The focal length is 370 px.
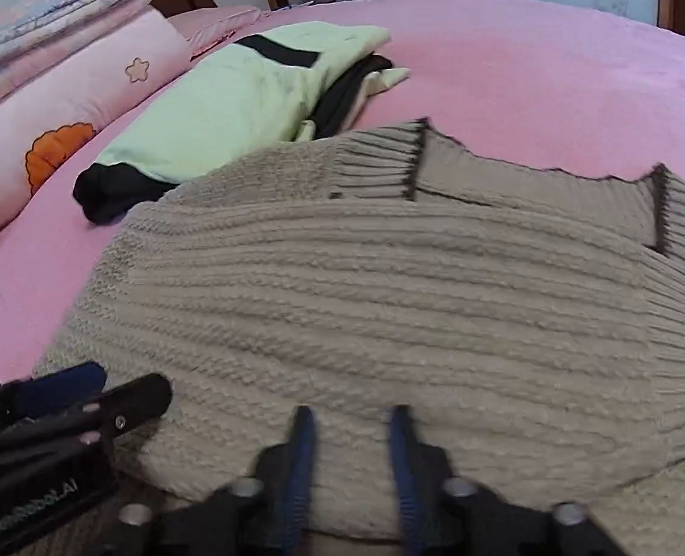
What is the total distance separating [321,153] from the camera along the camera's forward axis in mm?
206

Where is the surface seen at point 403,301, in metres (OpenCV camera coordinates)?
(0.023, 0.009, 0.141)

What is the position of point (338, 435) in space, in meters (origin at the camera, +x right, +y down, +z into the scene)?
(-0.002, 0.052, 0.115)

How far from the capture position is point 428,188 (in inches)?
7.43

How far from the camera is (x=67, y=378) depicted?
5.42 inches

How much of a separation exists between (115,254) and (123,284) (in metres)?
0.030

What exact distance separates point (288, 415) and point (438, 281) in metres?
0.077

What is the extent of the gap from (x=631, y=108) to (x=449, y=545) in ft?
1.267

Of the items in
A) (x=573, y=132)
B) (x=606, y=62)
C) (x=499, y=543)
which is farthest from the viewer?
(x=606, y=62)

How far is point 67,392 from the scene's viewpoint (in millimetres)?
134

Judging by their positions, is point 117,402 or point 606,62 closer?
point 117,402

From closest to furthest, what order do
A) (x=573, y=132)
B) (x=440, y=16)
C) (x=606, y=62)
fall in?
1. (x=573, y=132)
2. (x=606, y=62)
3. (x=440, y=16)

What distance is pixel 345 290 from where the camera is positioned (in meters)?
0.149

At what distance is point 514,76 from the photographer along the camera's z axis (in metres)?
0.318

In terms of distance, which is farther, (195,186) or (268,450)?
(195,186)

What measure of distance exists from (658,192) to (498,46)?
0.370 metres

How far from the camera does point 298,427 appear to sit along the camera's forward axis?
0.352 ft

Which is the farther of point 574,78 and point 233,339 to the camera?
point 574,78

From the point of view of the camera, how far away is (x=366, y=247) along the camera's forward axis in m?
0.160

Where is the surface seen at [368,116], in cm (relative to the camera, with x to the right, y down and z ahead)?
(2.1, -13.8, 29.4)

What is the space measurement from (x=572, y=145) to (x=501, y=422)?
0.213m

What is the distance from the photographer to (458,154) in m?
0.208

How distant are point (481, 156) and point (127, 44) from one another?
32.03 inches
